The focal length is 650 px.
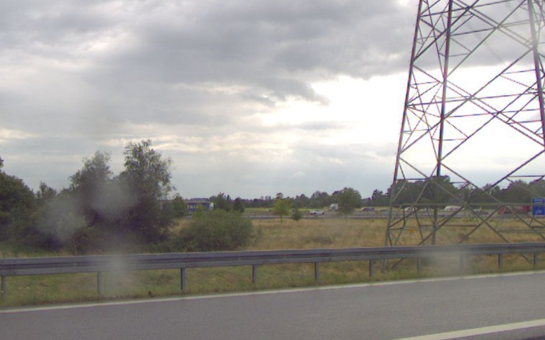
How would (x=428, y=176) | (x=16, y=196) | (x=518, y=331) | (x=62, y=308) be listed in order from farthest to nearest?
1. (x=16, y=196)
2. (x=428, y=176)
3. (x=62, y=308)
4. (x=518, y=331)

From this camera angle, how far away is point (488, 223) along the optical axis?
42.6 meters

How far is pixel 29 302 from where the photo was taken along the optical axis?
10.4 metres

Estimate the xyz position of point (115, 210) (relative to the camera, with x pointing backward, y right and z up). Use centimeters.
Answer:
(-5590, -1381, -339)

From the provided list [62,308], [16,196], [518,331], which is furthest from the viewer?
[16,196]

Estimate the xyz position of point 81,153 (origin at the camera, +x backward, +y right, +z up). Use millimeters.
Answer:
(-59193, -17894, 1605)

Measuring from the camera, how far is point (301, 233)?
2919 inches

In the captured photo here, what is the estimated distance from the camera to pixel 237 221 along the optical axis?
57620 mm

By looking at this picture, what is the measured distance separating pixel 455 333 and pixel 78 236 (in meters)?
46.4

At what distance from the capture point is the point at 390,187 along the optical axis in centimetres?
4611

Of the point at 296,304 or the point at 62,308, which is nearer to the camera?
the point at 296,304

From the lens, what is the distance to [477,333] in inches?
333

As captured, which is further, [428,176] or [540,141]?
[428,176]

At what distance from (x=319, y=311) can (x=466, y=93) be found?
3705cm

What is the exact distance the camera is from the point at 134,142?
59.9m

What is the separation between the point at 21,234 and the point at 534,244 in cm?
4670

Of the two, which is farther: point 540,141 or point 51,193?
point 51,193

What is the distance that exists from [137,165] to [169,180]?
369cm

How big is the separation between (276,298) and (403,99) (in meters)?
36.8

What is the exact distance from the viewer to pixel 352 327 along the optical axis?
334 inches

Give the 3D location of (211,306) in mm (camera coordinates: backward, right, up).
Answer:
(-10216, -973, -2075)

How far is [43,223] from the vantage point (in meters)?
59.0

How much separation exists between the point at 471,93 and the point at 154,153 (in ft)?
97.0
